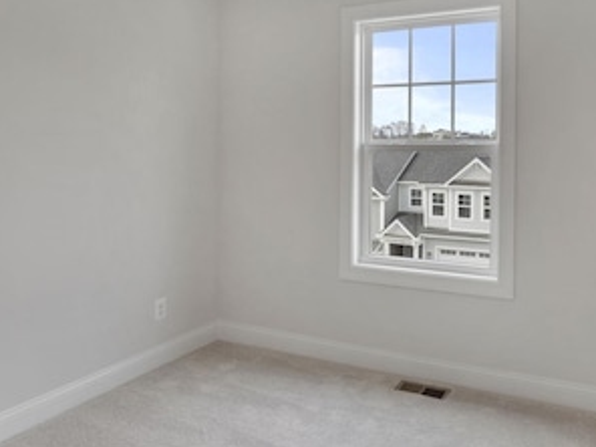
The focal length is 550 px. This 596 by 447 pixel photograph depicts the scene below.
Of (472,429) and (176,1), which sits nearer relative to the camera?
(472,429)

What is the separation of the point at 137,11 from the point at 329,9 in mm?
1124

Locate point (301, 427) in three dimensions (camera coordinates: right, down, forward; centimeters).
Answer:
(4, 95, 277)

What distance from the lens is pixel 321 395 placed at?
3078 millimetres

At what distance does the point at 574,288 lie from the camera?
2.72 metres

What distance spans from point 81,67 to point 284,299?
6.03ft

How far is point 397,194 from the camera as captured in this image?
3.35 m

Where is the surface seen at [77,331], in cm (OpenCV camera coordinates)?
(-112, 53, 312)

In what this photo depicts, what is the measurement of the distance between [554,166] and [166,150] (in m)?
2.30

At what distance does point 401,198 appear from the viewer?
3.34m

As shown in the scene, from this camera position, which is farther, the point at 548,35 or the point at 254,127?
the point at 254,127

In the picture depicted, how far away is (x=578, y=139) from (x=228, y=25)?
239cm

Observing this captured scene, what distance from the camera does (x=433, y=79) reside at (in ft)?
10.2

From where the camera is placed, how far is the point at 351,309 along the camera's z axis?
3.46 m

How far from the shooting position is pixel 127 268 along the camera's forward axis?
3.36 meters

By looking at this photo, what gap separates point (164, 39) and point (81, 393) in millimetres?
2033

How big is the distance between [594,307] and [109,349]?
8.58 ft

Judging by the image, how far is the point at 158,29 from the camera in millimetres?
3328

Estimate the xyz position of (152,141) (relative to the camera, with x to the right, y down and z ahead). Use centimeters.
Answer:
(-85, -51, 341)

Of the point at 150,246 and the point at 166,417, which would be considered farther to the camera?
the point at 150,246

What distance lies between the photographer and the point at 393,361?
131 inches
